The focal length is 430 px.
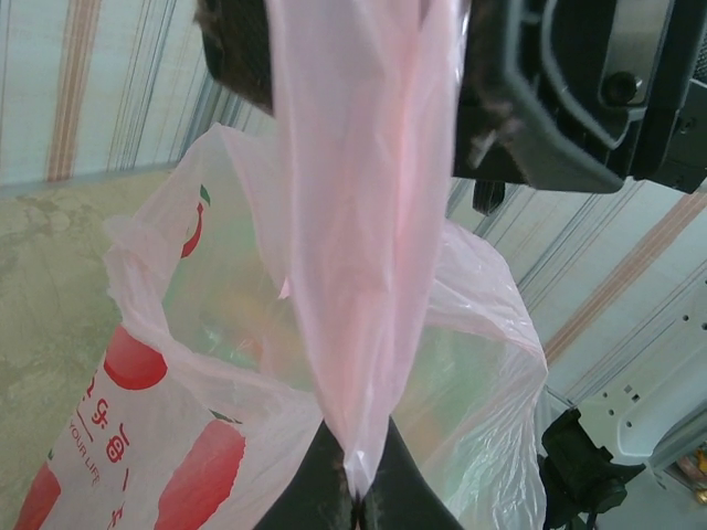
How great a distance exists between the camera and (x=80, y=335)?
1.400 ft

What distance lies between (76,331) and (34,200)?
9.24 inches

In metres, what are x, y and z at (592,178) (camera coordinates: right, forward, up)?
(0.063, 0.110, 0.022)

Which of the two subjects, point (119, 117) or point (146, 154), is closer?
point (119, 117)

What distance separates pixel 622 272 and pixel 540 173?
704 mm

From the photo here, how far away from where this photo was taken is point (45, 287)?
452 mm

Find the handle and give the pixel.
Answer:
(354,221)

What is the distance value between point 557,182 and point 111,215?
0.62 meters

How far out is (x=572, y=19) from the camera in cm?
10.1

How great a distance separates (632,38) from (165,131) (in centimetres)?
80.8

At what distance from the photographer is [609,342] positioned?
0.74m

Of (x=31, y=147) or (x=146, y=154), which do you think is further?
(x=146, y=154)

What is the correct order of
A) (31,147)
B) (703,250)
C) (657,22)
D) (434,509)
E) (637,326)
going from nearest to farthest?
(434,509) < (657,22) < (31,147) < (703,250) < (637,326)

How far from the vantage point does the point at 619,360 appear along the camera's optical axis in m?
0.74

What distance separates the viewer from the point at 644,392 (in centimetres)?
41.8

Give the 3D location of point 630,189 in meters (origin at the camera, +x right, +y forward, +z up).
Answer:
(0.431, 0.654, 0.112)

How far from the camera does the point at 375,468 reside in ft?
0.21

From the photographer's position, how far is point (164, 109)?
74.4 centimetres
